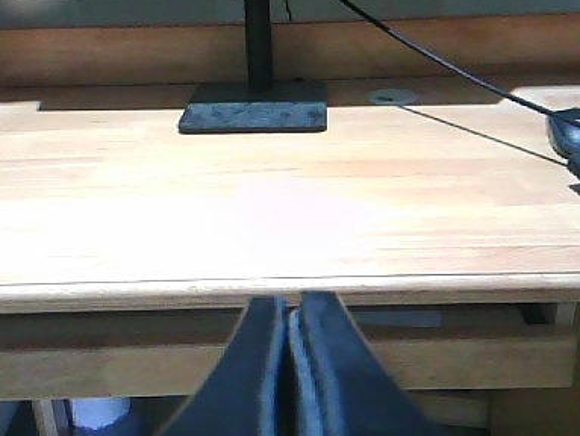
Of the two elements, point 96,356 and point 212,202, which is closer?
point 96,356

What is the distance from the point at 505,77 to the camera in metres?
1.00

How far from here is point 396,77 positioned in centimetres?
101.7

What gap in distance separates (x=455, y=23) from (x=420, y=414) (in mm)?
981

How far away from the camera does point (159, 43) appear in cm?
101.1

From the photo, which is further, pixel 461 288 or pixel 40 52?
pixel 40 52

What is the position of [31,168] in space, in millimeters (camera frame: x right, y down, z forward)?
(-265, -51, 771)

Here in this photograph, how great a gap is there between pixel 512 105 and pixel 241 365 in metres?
0.88

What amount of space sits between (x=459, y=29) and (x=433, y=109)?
0.552 feet

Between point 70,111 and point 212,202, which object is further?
point 70,111

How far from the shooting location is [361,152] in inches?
30.97

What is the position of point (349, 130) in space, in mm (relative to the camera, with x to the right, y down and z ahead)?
(67, -99, 842)

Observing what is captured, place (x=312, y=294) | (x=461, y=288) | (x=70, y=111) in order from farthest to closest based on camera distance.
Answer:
(x=70, y=111) > (x=461, y=288) > (x=312, y=294)

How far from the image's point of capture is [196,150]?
2.642 feet

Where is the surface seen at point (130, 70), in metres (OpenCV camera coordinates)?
(-0.219, -0.205, 1.026)

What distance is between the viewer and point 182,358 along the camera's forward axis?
60.8cm

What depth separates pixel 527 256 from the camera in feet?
1.93

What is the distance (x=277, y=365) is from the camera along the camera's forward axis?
0.09 m

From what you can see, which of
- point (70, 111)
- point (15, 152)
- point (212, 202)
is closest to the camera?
point (212, 202)

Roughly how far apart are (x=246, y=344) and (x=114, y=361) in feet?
1.76

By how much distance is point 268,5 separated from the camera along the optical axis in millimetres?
926

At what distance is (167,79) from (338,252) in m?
0.52

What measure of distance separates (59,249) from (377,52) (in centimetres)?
56.0
